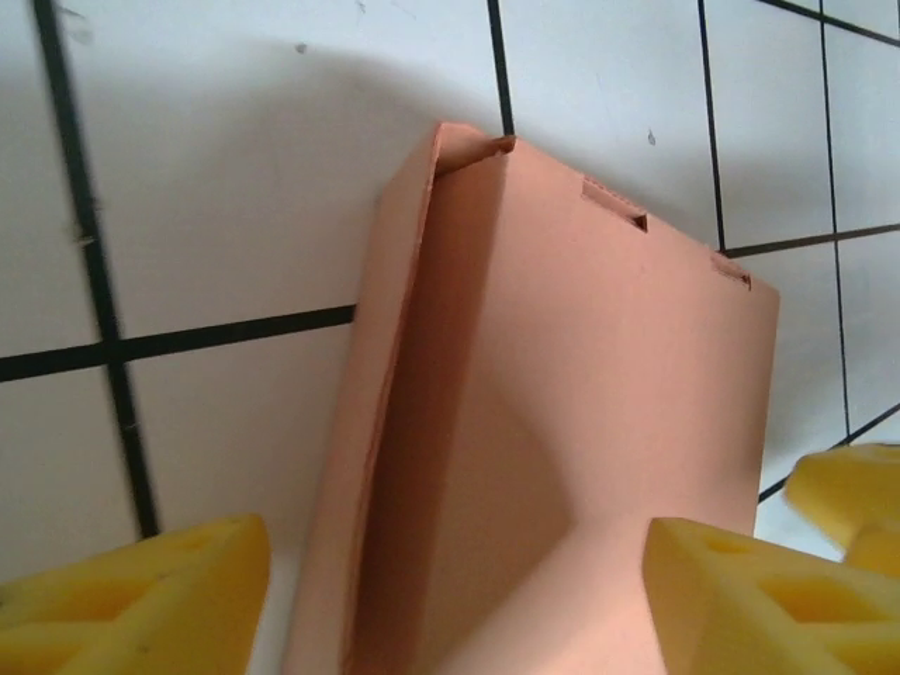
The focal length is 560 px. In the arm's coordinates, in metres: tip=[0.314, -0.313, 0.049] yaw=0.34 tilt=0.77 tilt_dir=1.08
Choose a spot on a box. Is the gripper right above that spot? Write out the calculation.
Box: at (563, 422)
Spot straight below the gripper: (455, 543)
Error right in the picture ≈ 0.019 m
Error up in the picture ≈ 0.020 m
Picture right, in the arm's axes = (cos(yaw), sin(yaw)) = (cos(0.34), sin(0.34)) = (0.943, 0.333)
Picture up, in the arm's axes = (-sin(yaw), cos(yaw)) = (-0.333, 0.943)
Move = error right × picture right + error up × picture up = 0.019 × (0.943, 0.333) + 0.020 × (-0.333, 0.943) = (0.011, 0.025) m
Target = tip + move = (0.314, -0.313) + (0.011, 0.025) = (0.325, -0.288) m
Length of the move = √(0.011² + 0.025²) = 0.027 m
Lined up (within 0.02 m)? 0.027 ≥ 0.02, so no
